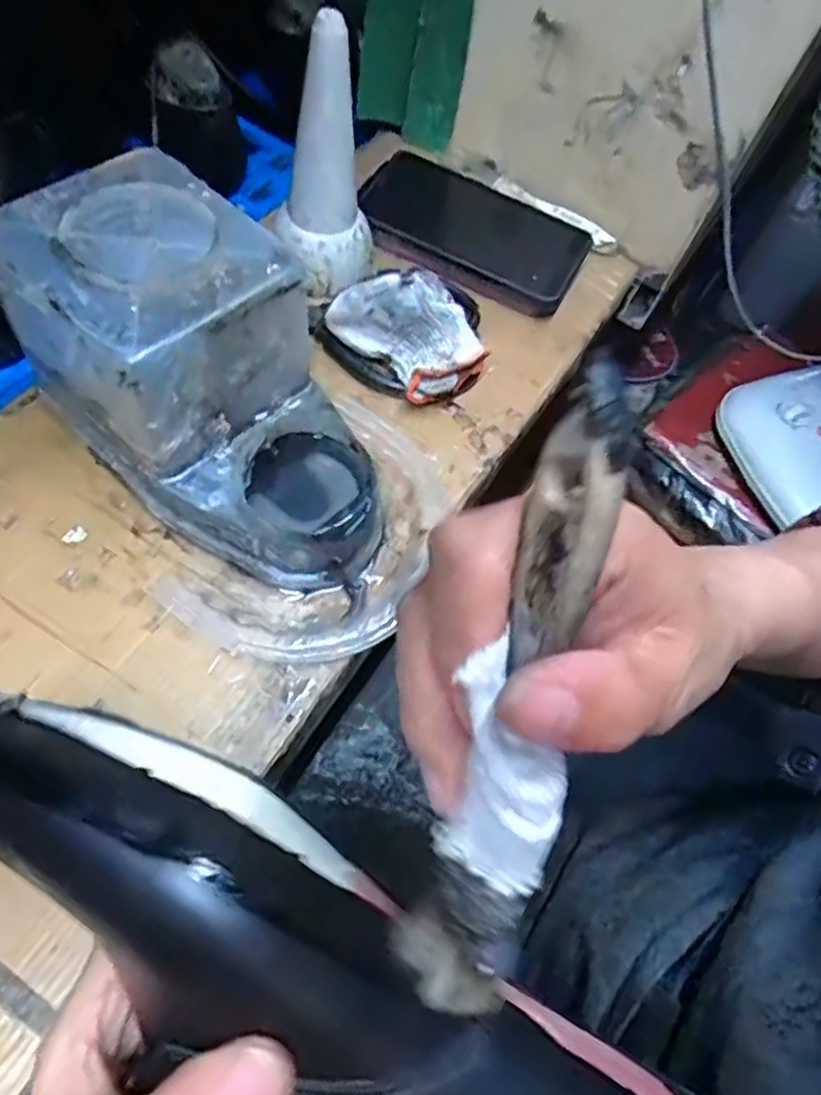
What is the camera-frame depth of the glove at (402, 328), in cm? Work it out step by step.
Edge pixels: (369, 278), (434, 403)
Physical size across the view ≈ 8.3 cm
Apparent size = √((434 - 369)² + (403 - 278)²) = 141 px
Focal length ≈ 690 px
Distance = focal length · physical size / apparent size = 690 · 8.3 / 141 = 40.6 cm
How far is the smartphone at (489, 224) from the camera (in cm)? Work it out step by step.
Edge pixels: (362, 184), (572, 284)
Physical size across the view ≈ 16.2 cm
Apparent size = √((572 - 362)² + (284 - 184)²) = 233 px
Distance = focal length · physical size / apparent size = 690 · 16.2 / 233 = 48.0 cm
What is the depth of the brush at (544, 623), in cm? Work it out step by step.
Edge pixels: (615, 363), (439, 1012)
Physical size across the view ≈ 14.9 cm
Apparent size = √((615 - 439)² + (1012 - 363)²) = 672 px
Distance = focal length · physical size / apparent size = 690 · 14.9 / 672 = 15.3 cm
